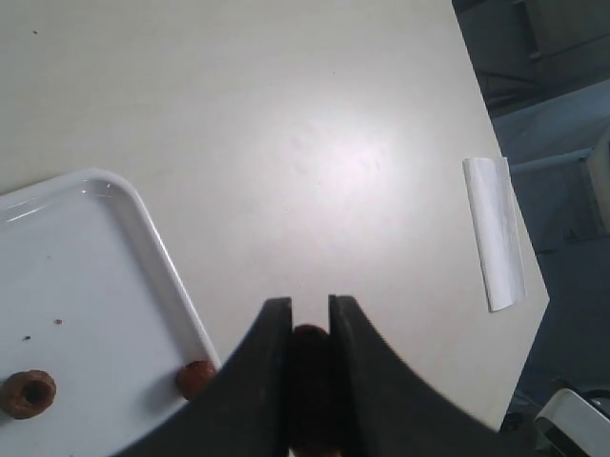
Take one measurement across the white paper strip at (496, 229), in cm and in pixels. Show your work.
Physical span ≈ 23.9 cm
Edge pixels: (484, 158), (510, 305)
Apparent span = √((510 - 484)² + (305 - 158)²) = 149 px
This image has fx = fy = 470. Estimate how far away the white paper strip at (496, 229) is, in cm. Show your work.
Depth = focal length · physical span / apparent span = 470 · 23.9 / 149 = 75.4 cm
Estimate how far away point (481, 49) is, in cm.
307.6
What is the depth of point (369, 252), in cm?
51.0
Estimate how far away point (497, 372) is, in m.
0.682
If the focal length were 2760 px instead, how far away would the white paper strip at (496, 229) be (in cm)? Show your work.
Depth = focal length · physical span / apparent span = 2760 · 23.9 / 149 = 442.7 cm
